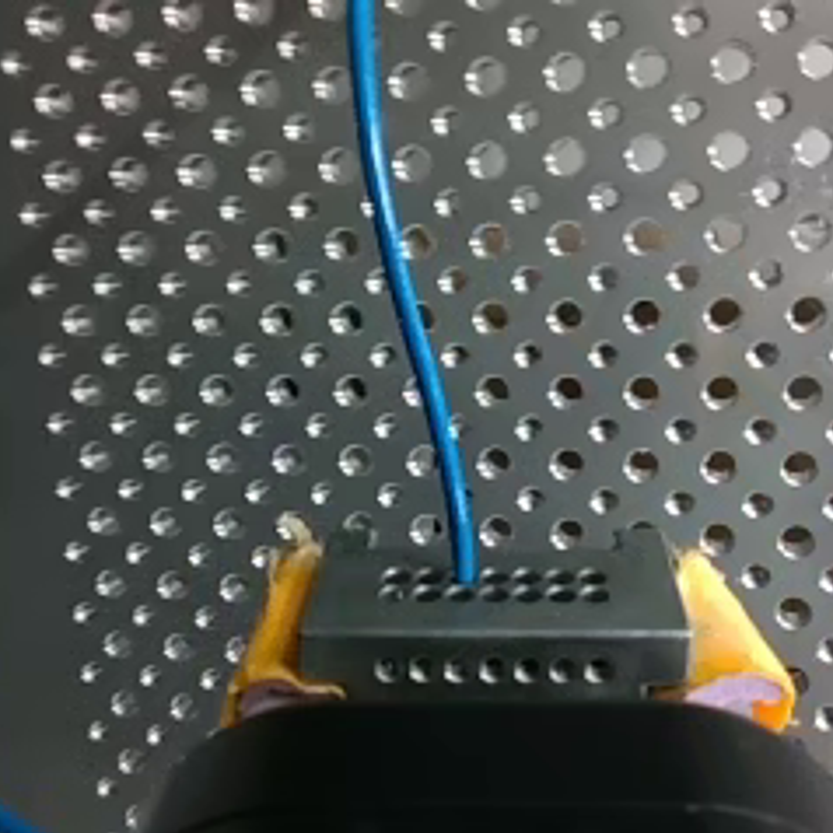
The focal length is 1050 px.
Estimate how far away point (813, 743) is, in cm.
29.1
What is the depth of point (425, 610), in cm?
11.9
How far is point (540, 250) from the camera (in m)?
0.273
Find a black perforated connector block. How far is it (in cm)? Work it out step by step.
Location: (568, 624)
Edges: (306, 614), (684, 614)
Span in pixels = 684 - 306 = 378 px
True span ≈ 4.2 cm
Depth = focal length * true span / span in pixels = 1050 * 4.2 / 378 = 11.7 cm
